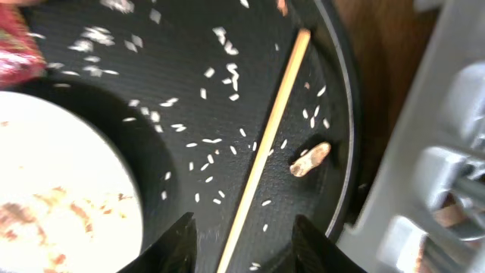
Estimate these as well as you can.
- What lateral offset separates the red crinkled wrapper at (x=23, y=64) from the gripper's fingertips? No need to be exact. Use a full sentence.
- Centering the tool tip on the red crinkled wrapper at (x=23, y=64) calls for a sideways translation of 6 in left.
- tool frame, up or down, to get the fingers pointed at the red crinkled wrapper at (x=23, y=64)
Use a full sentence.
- For pointing at the red crinkled wrapper at (x=23, y=64), the required vertical shift in the gripper frame is up.
